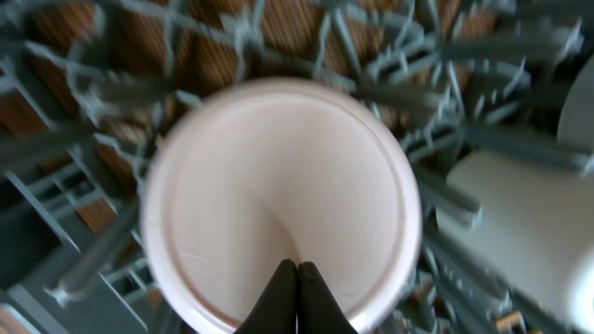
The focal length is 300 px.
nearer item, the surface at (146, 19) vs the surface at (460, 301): surface at (146, 19)
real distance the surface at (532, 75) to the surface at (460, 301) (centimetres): 16.0
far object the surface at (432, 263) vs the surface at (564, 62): surface at (432, 263)
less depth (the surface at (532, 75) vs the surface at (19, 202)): surface at (19, 202)
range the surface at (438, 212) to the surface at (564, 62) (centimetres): 11.9
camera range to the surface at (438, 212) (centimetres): 20.4
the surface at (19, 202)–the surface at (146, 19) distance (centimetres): 11.5
